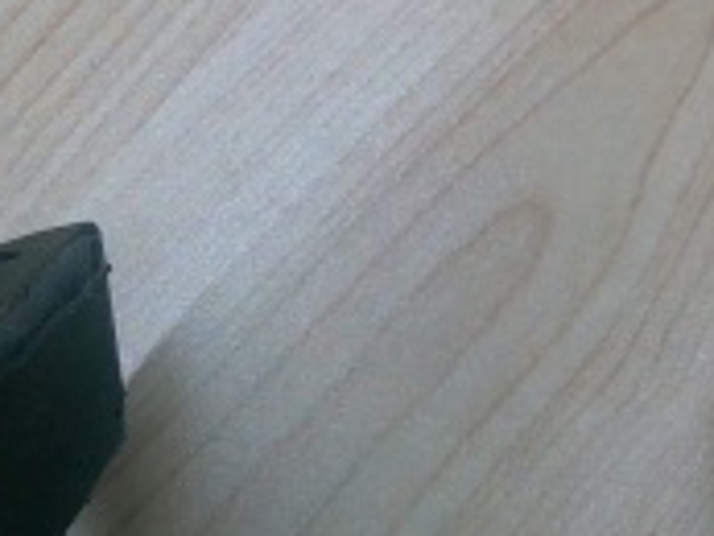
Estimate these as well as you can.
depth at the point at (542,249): 11 centimeters
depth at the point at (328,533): 9 centimeters
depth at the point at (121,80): 12 centimeters
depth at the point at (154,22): 13 centimeters
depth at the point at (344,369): 10 centimeters
